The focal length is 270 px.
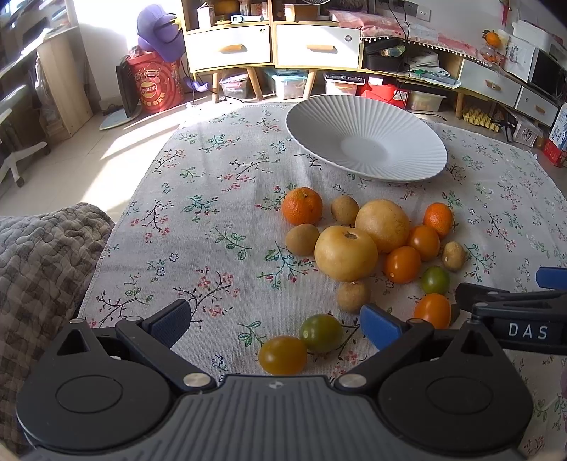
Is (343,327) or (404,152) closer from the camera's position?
(343,327)

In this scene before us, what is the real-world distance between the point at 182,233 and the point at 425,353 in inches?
8.63

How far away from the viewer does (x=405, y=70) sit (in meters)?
0.91

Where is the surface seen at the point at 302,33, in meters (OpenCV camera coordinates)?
(0.111, -0.861, 0.833)

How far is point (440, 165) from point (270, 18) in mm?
1013

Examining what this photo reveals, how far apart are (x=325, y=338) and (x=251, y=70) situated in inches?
47.33

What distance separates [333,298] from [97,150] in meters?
1.30

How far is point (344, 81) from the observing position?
1014 millimetres

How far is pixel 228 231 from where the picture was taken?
0.782ft

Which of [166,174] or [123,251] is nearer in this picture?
[123,251]

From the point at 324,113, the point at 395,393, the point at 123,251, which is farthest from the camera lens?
the point at 324,113

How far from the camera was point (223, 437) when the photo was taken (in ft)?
0.13

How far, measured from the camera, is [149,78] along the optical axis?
1.00 meters

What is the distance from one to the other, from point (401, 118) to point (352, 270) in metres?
0.28

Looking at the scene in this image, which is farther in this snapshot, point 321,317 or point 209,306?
point 209,306

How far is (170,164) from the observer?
0.31 m

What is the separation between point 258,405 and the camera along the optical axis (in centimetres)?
5.1

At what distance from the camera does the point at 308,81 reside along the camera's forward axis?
1.05 meters

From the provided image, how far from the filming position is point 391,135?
324mm

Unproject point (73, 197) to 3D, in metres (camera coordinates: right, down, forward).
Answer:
(-0.796, -0.177, 0.808)

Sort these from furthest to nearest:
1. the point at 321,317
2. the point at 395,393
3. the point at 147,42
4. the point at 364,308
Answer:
the point at 147,42, the point at 321,317, the point at 364,308, the point at 395,393

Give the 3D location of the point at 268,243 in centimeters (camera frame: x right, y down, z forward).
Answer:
(-0.6, 0.1, 23.1)

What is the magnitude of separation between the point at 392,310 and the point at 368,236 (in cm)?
6.3
